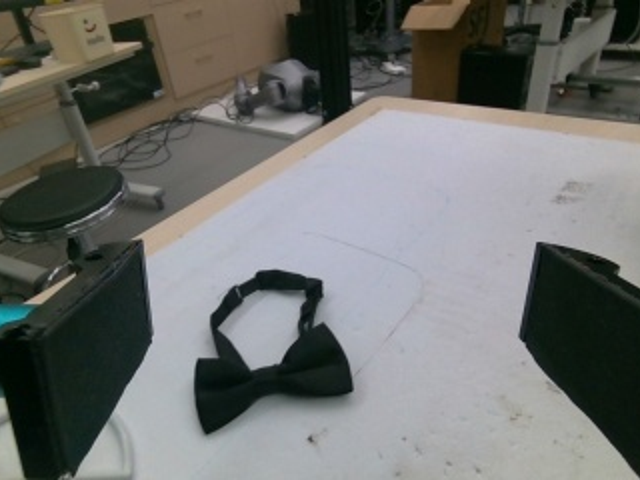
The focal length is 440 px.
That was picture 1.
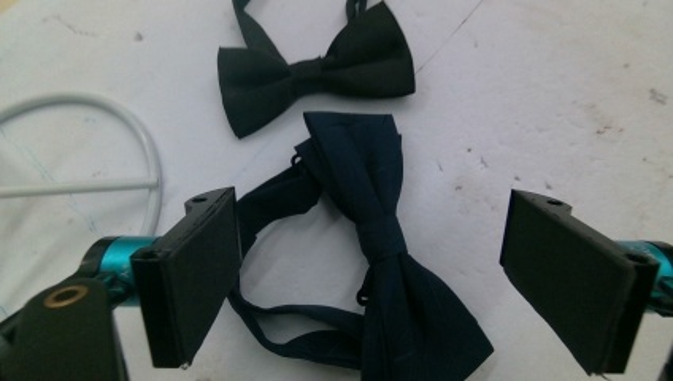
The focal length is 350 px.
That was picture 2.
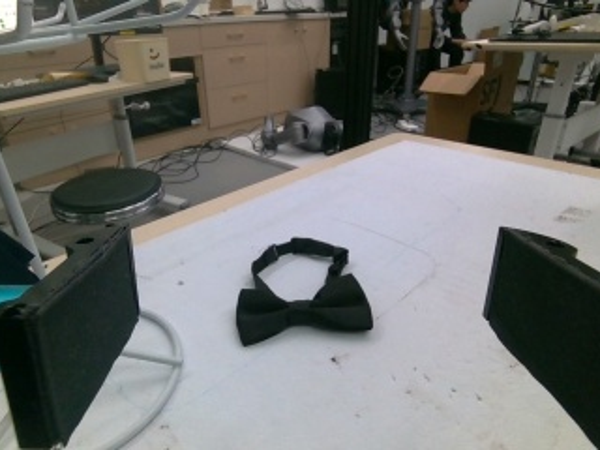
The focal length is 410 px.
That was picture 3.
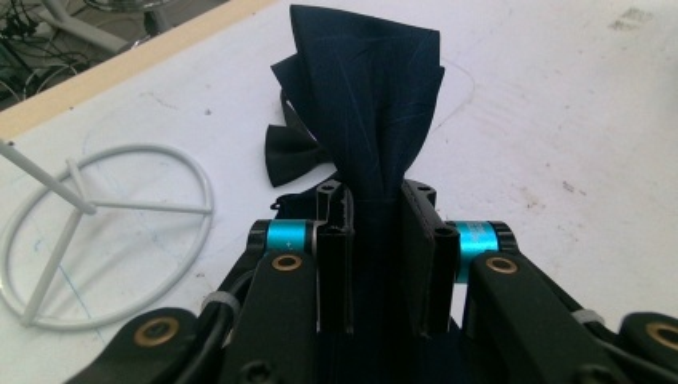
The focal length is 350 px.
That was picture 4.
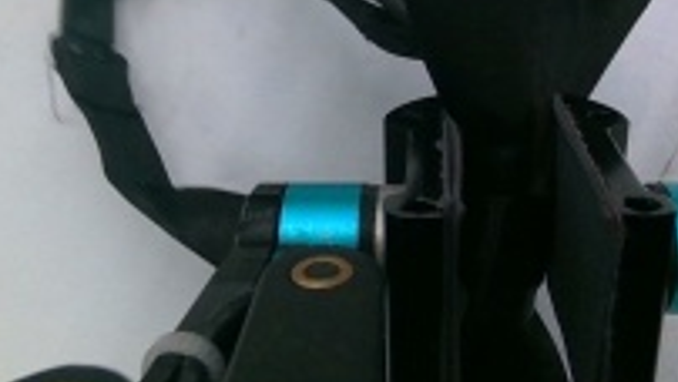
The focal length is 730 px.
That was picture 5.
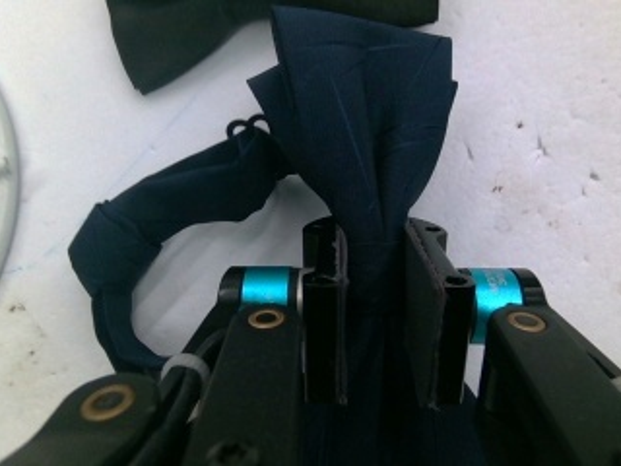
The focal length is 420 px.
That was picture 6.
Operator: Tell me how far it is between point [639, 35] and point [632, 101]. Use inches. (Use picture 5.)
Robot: 0.5 inches.
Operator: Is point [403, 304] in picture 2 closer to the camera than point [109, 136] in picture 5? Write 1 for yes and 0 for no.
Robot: 1
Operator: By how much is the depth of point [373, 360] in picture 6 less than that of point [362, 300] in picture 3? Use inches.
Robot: 8.9 inches.
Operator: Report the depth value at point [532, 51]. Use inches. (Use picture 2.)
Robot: 7.1 inches.
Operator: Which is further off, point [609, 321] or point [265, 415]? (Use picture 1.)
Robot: Point [265, 415].
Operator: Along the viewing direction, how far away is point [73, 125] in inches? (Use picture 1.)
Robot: 68.0 inches.
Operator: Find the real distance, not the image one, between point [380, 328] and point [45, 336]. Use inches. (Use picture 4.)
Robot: 8.5 inches.
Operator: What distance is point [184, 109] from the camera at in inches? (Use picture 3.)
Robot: 110.5 inches.
